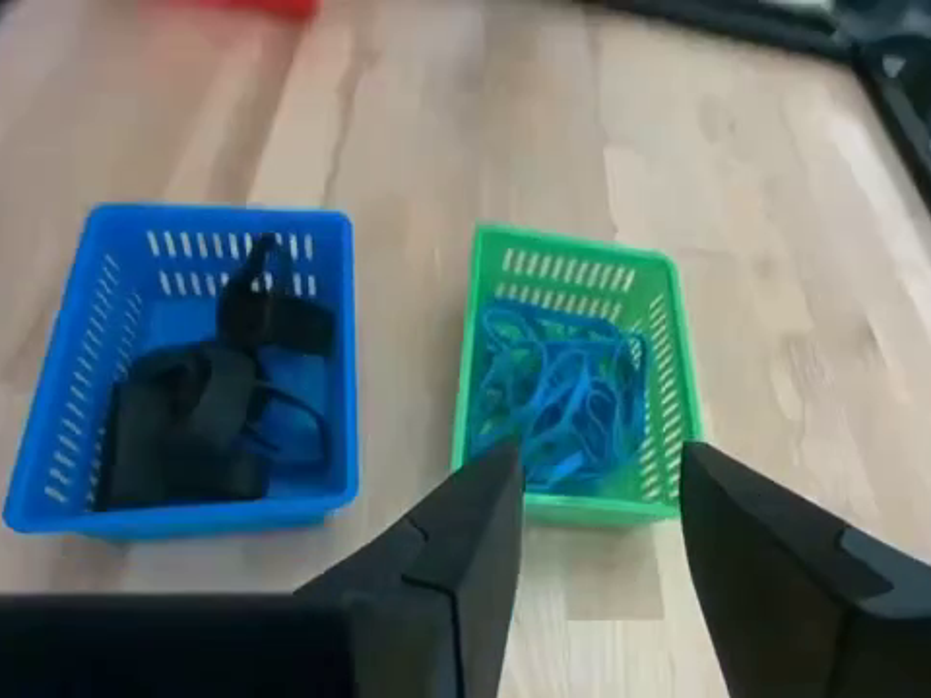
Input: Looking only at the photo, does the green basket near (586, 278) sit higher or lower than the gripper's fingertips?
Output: In the photo, the green basket near (586, 278) appears higher than the gripper's fingertips.
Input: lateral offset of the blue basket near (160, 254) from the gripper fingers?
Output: 19.8 cm to the left.
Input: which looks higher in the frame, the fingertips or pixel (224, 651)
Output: The fingertips are higher in the frame.
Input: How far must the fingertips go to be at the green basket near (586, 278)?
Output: Around 25.4 cm, I'd say.
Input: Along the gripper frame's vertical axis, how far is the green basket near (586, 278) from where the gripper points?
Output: It's 3.3 cm down in the gripper's frame.
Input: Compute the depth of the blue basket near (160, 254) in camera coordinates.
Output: 30.5 cm, roughly.
